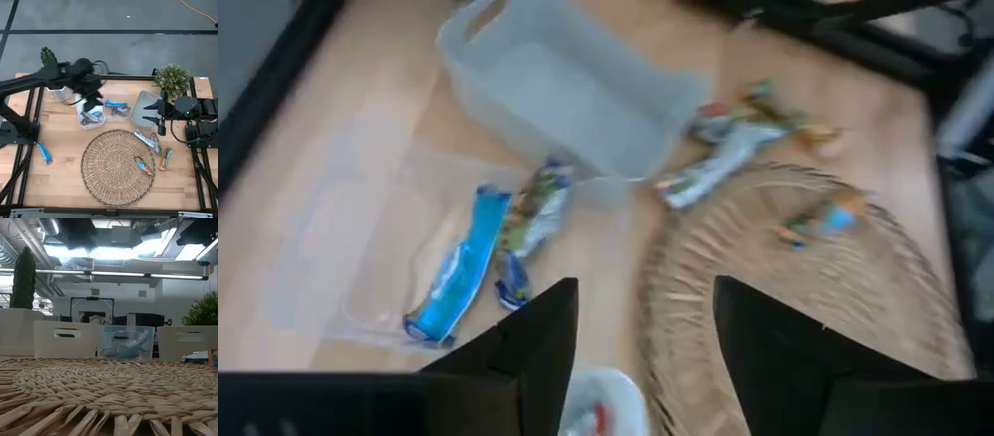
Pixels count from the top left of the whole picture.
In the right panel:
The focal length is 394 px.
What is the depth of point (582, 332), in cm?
33.6
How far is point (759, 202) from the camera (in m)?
0.42
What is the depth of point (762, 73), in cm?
49.7
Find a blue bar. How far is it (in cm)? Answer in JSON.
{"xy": [462, 259], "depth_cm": 30.3}
